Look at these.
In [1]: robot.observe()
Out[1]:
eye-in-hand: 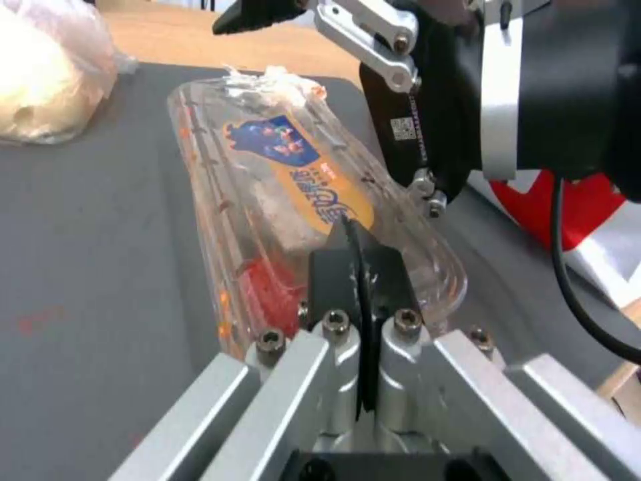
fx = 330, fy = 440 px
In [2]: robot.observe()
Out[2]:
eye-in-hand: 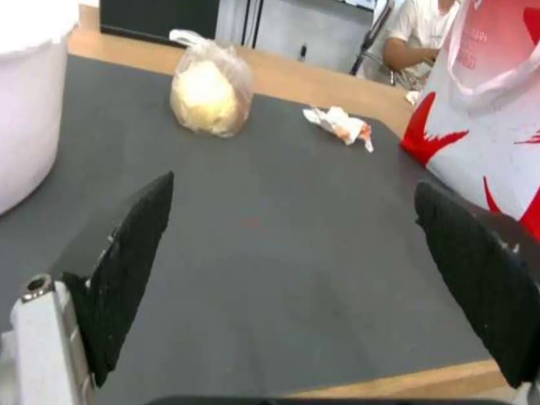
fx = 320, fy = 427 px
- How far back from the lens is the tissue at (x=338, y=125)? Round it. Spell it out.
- Forty-five centimetres
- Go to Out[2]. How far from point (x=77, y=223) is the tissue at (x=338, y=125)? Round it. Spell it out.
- Thirty-four centimetres
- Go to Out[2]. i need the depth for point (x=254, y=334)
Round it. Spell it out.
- Twenty centimetres
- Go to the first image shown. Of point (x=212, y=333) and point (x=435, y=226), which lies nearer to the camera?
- Point (x=212, y=333)
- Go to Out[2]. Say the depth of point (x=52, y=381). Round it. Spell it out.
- Six centimetres
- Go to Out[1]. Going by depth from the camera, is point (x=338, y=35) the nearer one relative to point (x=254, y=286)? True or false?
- True
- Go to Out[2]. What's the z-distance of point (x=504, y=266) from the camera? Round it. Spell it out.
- Eight centimetres
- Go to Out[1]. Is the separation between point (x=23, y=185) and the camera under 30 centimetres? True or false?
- True
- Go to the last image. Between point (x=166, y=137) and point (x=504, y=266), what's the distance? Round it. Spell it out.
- Thirty-one centimetres
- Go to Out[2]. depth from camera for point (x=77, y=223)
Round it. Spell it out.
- Twenty-two centimetres
